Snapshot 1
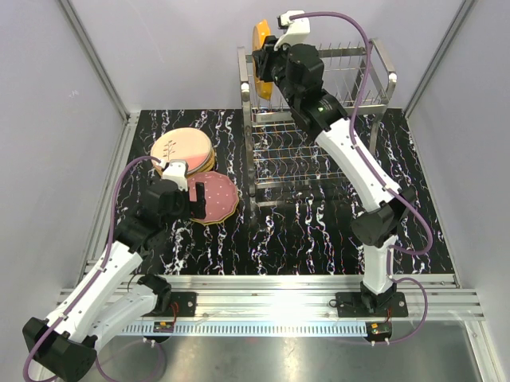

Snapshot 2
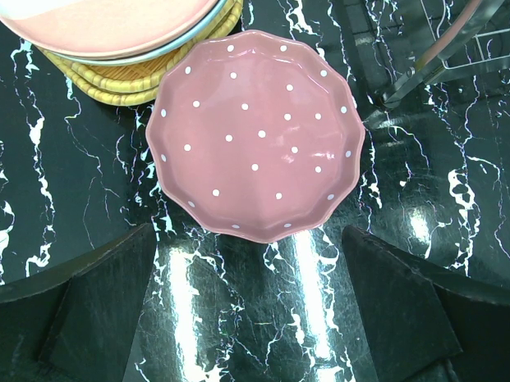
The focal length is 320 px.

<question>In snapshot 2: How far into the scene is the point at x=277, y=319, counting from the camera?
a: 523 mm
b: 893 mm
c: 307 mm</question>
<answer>c</answer>
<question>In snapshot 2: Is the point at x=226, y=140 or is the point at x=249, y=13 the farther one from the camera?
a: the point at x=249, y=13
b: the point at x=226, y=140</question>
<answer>a</answer>
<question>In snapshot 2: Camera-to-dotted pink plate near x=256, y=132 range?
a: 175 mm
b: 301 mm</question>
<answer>b</answer>
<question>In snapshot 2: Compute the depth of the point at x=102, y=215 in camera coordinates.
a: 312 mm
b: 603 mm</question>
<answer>a</answer>
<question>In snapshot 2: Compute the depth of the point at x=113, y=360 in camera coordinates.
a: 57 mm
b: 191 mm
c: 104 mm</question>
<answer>c</answer>
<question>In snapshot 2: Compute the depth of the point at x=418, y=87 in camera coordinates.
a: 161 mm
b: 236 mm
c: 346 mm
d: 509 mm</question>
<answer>c</answer>
